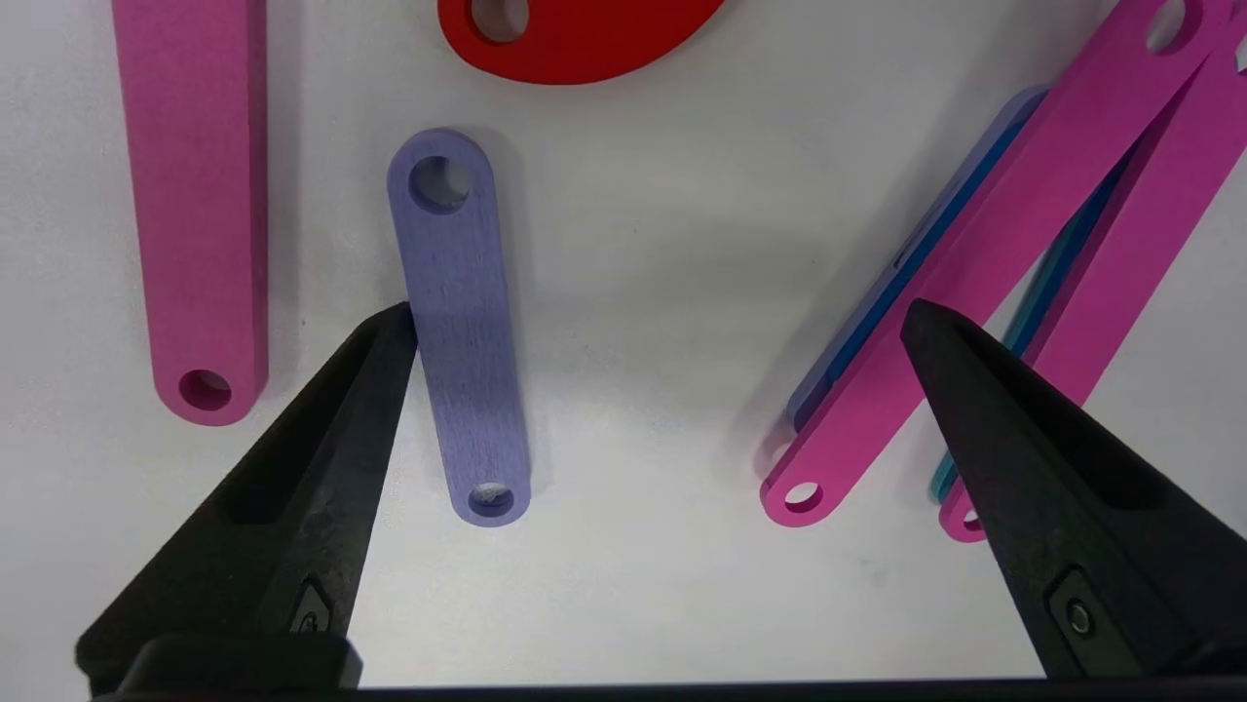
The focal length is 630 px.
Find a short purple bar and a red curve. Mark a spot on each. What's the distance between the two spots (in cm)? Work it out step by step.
Short purple bar: at (462, 323), depth ≈ 12.0 cm
Red curve: at (570, 34), depth ≈ 9.9 cm
Gap in the image plane ≈ 5.0 cm
Depth gap = 12.0 - 9.9 = 2.1 cm
Straight-line distance = sqrt(gap in the image plane^2 + depth gap^2) = sqrt(5.0^2 + 2.1^2) = 5.4 cm
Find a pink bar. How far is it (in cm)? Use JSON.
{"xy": [195, 210], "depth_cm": 10.3}
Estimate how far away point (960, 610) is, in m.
0.197
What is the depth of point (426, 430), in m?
0.137
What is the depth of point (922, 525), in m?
0.176
